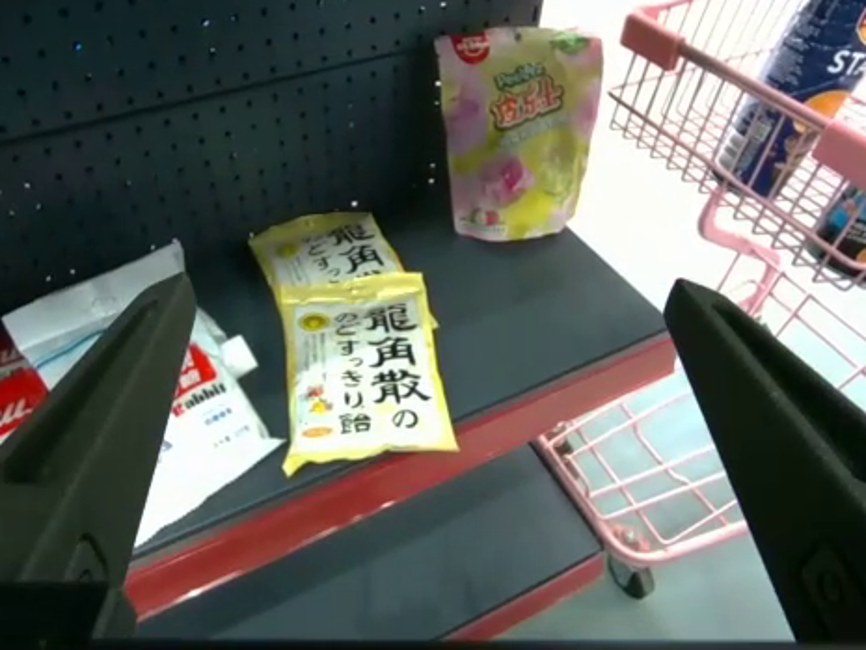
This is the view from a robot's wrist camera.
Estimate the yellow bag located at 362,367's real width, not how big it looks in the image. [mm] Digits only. 120
